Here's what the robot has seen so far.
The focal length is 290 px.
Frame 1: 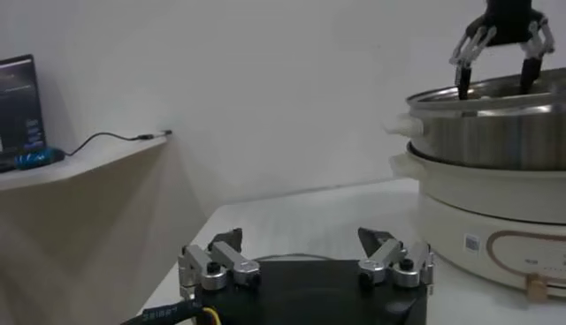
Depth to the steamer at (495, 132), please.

The steamer at (495, 132) is at a depth of 28.7 cm.

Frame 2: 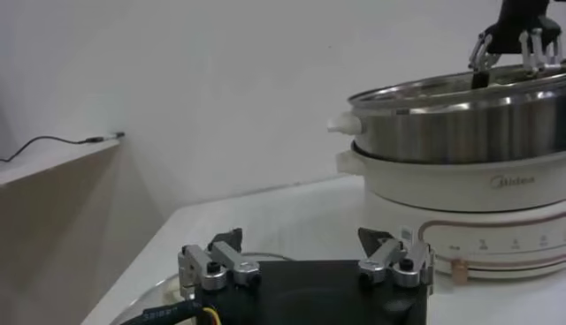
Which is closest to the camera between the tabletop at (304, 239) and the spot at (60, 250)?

For the tabletop at (304, 239) versus the spot at (60, 250), closer to the camera is the tabletop at (304, 239).

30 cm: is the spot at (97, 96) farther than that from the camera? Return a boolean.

True

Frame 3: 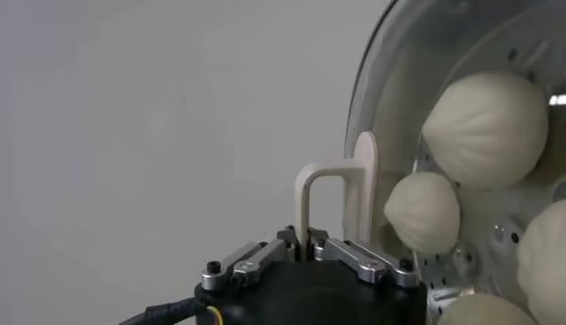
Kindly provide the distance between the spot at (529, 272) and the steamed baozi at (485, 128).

The distance of the spot at (529, 272) from the steamed baozi at (485, 128) is about 8.2 cm.

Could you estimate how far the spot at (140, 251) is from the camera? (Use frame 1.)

The distance between the lens and the spot at (140, 251) is 87.4 cm.

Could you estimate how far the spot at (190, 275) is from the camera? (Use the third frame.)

The spot at (190, 275) appears at a camera distance of 53.2 cm.

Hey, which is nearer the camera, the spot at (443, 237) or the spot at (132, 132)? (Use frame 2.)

Checking the spot at (443, 237) against the spot at (132, 132), the one with less depth is the spot at (443, 237).

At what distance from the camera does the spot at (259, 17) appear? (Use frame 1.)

The distance between the lens and the spot at (259, 17) is 68.3 cm.

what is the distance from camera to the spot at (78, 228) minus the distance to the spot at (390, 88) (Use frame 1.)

The depth of the spot at (78, 228) minus the depth of the spot at (390, 88) comes out to 18.9 cm.

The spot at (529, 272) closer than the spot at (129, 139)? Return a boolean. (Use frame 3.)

True

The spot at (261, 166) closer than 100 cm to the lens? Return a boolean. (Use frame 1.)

True

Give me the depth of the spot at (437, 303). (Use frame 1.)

The distance between the camera and the spot at (437, 303) comes out to 33.0 cm.

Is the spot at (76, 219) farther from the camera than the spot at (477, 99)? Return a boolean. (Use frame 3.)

True

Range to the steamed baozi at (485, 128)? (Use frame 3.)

The steamed baozi at (485, 128) is at a depth of 17.2 cm.

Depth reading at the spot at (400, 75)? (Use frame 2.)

Seen from the camera, the spot at (400, 75) lies at a depth of 70.1 cm.

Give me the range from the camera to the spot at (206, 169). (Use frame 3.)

The spot at (206, 169) appears at a camera distance of 50.1 cm.

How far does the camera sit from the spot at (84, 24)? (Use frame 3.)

Looking through the camera, the spot at (84, 24) is about 46.9 cm away.

